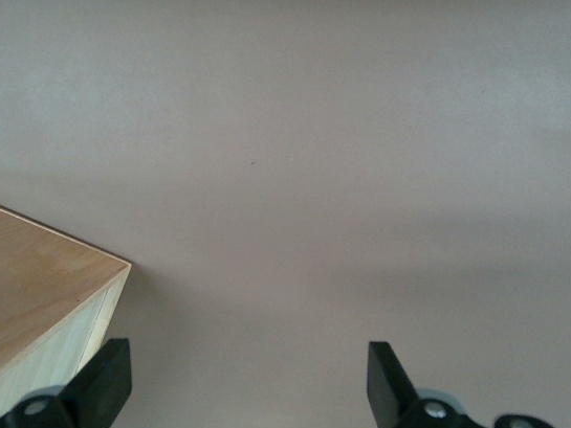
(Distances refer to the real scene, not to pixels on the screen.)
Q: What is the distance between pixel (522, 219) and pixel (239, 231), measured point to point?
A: Roughly 391 mm
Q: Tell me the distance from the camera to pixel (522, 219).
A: Roughly 578 mm
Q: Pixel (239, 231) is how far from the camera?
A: Roughly 588 mm
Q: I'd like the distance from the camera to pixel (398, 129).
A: Roughly 552 mm
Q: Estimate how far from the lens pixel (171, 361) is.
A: Roughly 638 mm
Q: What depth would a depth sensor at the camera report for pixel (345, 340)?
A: Roughly 623 mm
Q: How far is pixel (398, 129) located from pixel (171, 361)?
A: Roughly 475 mm
